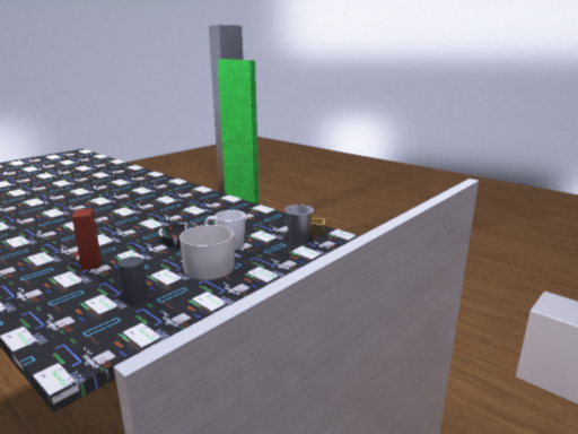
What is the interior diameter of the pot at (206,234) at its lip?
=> 0.116 meters
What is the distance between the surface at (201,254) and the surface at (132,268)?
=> 0.151 meters
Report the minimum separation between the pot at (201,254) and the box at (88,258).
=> 0.194 meters
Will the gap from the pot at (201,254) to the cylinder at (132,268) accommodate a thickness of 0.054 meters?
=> yes
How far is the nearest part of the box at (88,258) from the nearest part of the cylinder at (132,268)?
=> 0.158 meters
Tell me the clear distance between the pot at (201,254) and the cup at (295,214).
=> 0.163 meters
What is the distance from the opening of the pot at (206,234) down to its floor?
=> 0.080 meters
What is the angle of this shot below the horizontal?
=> 21°
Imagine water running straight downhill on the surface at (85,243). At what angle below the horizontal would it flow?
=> 90°
